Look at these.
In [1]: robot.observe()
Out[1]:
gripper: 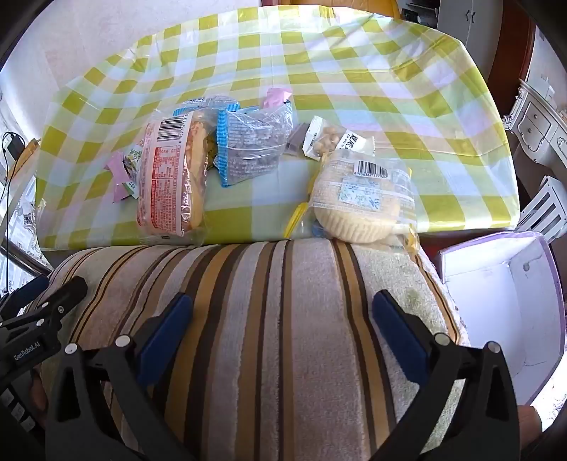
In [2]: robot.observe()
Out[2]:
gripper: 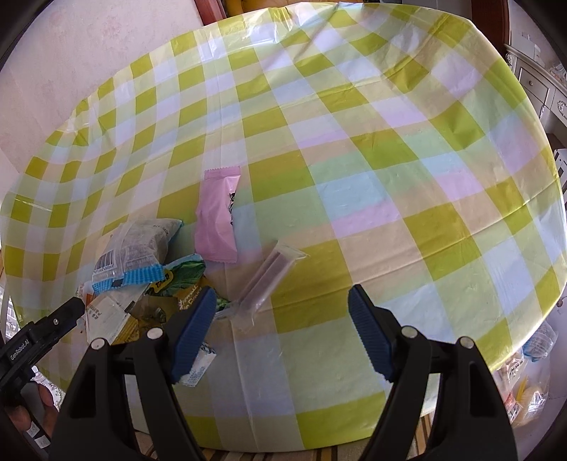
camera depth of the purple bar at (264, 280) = 145 millimetres
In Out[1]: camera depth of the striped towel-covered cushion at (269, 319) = 101 millimetres
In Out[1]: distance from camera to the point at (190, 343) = 90 millimetres
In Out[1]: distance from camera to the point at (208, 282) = 122 millimetres
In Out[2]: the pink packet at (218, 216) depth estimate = 164 millimetres
